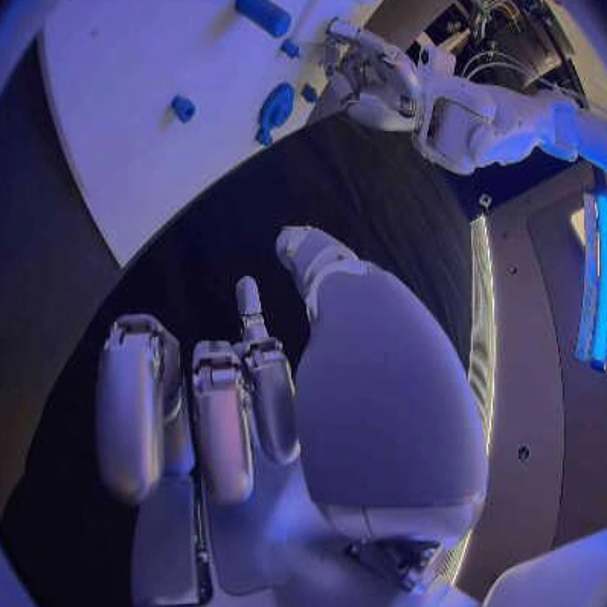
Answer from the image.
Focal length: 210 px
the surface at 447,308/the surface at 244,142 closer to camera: the surface at 244,142
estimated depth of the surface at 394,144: 144 cm
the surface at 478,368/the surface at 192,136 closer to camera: the surface at 192,136
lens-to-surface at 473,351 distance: 175 cm
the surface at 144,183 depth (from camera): 14 cm
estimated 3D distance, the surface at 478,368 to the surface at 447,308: 83 cm
